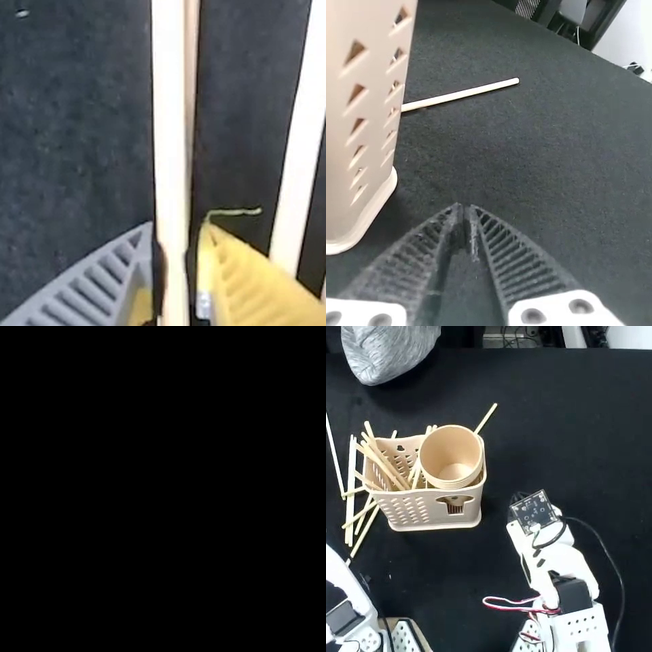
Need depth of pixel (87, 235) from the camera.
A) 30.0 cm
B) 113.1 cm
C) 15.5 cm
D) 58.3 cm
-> C
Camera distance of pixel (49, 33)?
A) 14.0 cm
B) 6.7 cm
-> A
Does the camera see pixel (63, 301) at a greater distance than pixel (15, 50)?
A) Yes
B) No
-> B
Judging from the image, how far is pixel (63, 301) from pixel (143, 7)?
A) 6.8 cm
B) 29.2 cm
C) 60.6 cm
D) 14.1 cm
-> A
